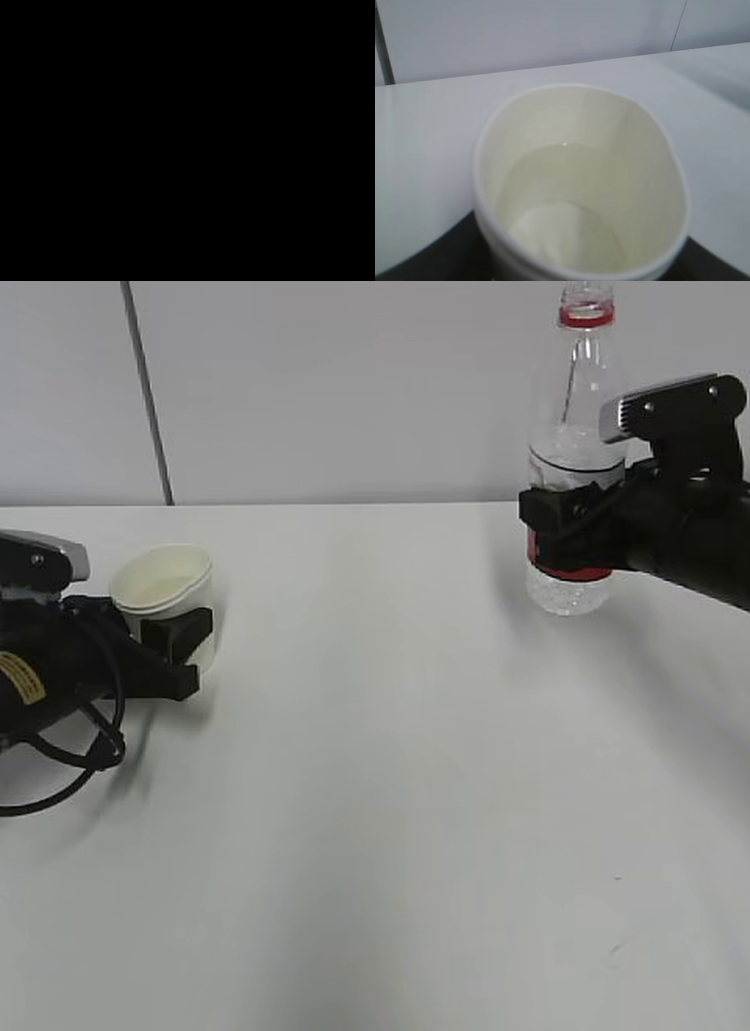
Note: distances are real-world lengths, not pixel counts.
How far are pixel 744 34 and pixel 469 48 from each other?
499mm

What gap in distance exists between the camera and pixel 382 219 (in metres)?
0.151

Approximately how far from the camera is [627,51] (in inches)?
16.50

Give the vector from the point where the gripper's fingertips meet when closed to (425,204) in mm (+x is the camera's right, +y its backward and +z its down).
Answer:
(-79, -41, 9)

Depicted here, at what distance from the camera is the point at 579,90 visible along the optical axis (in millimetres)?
112

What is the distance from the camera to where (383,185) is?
0.170m

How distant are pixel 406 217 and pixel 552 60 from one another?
257 millimetres

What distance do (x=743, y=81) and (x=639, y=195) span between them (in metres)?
0.334

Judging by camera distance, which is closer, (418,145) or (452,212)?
(452,212)

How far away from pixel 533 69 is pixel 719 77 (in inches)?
9.26

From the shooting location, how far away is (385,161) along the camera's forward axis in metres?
0.187

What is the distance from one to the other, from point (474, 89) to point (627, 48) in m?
0.237

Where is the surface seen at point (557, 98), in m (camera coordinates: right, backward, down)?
(-0.002, -0.111, -0.013)

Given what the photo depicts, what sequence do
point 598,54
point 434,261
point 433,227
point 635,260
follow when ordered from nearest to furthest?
1. point 434,261
2. point 635,260
3. point 433,227
4. point 598,54

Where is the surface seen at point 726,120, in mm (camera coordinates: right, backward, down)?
(157, -280, -10)

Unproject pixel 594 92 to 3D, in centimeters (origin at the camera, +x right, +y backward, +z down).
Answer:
(1.3, -11.3, -1.5)

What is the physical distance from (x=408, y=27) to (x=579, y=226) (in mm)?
234

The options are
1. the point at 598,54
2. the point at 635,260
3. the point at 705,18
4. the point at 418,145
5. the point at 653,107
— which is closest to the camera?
the point at 635,260

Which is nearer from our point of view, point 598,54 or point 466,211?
point 466,211

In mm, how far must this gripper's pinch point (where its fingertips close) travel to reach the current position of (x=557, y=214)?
26

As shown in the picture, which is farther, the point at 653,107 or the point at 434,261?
the point at 653,107

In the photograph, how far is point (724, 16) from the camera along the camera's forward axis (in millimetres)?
478

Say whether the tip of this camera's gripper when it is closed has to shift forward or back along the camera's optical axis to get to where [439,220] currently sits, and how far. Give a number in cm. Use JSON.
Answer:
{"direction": "forward", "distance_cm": 3.4}

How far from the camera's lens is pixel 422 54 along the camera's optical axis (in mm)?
280

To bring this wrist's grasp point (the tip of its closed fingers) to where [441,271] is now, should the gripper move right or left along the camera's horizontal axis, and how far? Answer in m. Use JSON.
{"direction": "left", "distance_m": 0.030}

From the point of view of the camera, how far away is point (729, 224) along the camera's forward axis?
0.565 ft

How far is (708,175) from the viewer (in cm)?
20.8
